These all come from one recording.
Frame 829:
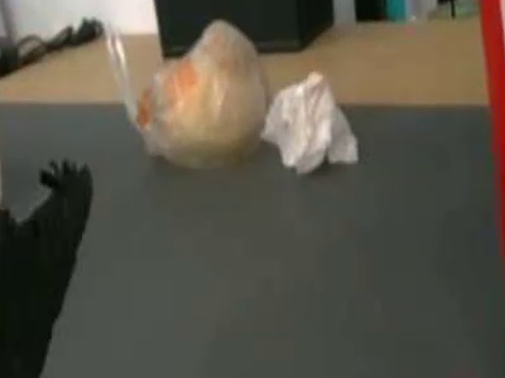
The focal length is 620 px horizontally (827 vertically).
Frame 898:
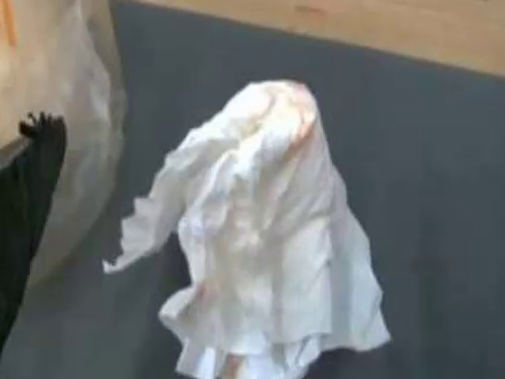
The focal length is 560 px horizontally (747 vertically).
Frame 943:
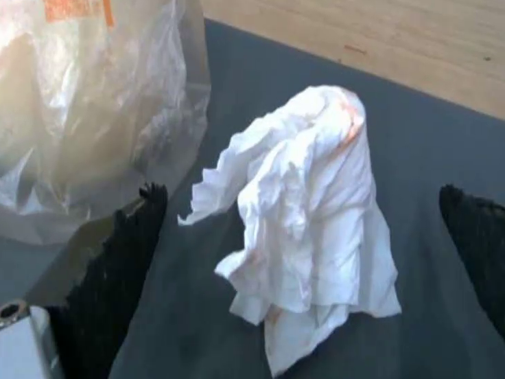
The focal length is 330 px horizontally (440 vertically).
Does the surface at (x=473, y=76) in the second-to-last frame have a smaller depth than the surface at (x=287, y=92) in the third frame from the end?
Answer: yes
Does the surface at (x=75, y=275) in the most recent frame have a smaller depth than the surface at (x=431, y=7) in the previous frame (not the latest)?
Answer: yes
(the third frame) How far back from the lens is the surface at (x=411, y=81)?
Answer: 15.7 cm
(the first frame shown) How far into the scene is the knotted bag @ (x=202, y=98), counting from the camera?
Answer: 47.8 cm
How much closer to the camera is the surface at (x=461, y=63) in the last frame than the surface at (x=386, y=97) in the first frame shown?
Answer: 39.0 cm
